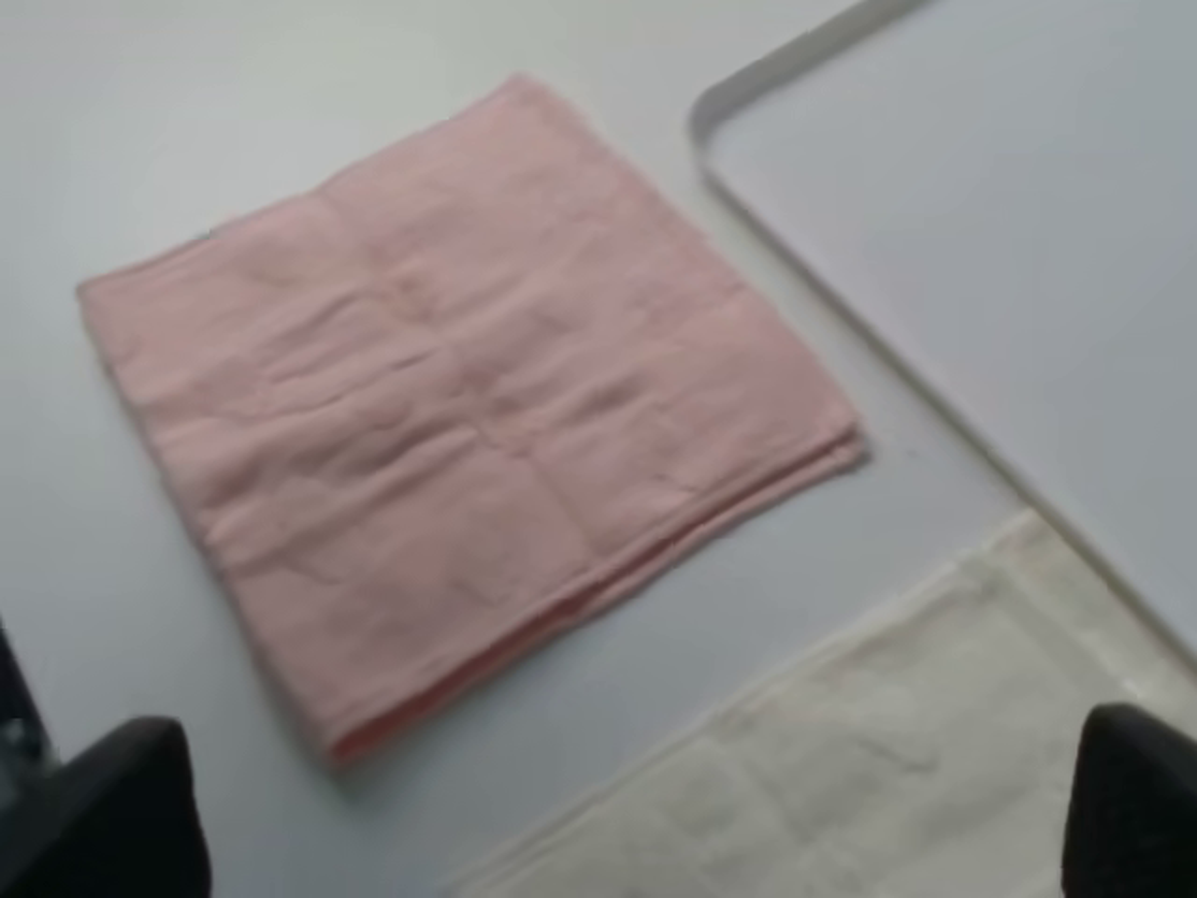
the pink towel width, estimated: 9.4 inches
